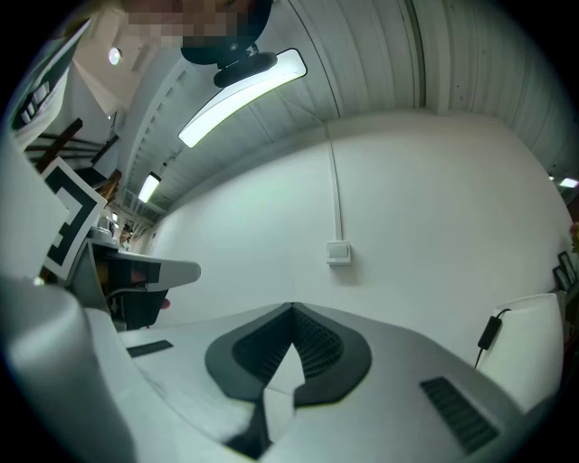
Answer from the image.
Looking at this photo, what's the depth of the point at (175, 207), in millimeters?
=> 2008
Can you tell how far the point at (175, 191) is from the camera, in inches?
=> 79.7
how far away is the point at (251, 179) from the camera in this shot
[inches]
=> 42.5
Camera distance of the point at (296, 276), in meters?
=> 0.540
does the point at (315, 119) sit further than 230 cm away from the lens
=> No.
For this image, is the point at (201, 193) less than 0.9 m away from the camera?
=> No.
